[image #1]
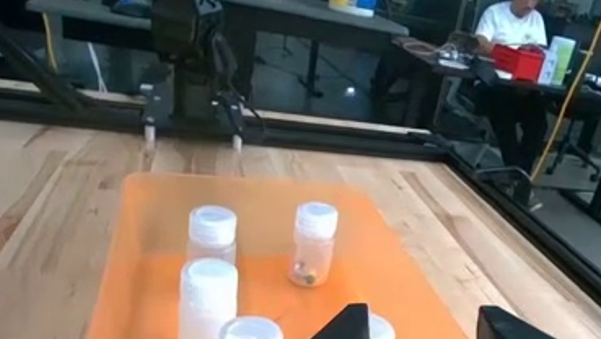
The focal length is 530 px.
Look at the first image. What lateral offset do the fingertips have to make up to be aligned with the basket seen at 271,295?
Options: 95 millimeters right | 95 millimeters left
95 millimeters left
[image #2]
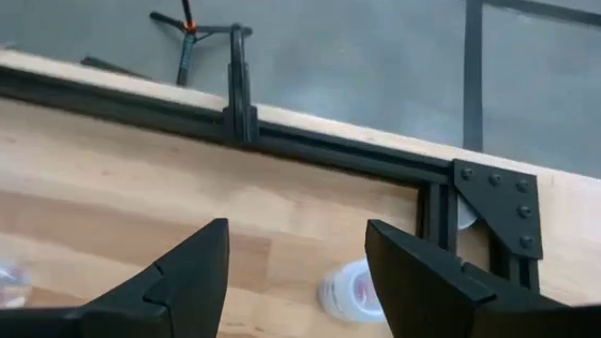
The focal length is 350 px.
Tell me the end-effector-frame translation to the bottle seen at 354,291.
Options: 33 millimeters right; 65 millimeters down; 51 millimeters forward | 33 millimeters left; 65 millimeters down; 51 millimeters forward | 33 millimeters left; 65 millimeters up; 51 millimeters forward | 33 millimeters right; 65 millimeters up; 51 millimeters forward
33 millimeters right; 65 millimeters down; 51 millimeters forward
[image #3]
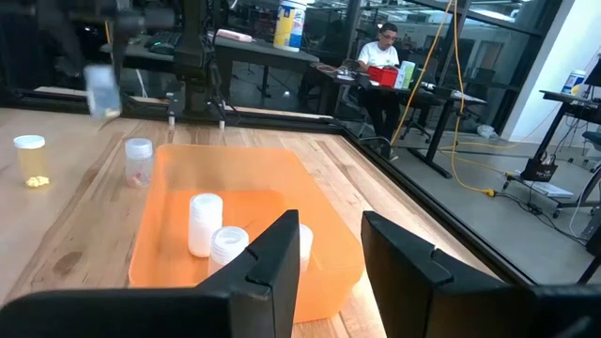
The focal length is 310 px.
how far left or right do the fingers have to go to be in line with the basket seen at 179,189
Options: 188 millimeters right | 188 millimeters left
188 millimeters left
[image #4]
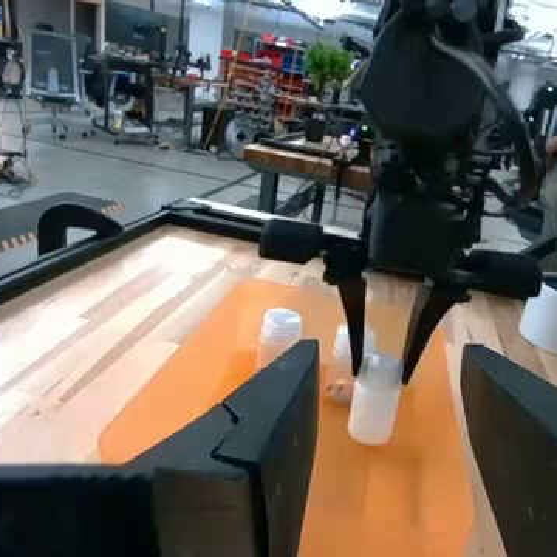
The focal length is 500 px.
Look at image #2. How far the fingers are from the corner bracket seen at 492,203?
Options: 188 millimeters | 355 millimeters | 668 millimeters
188 millimeters
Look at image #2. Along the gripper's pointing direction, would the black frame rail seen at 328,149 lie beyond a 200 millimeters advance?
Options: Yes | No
No
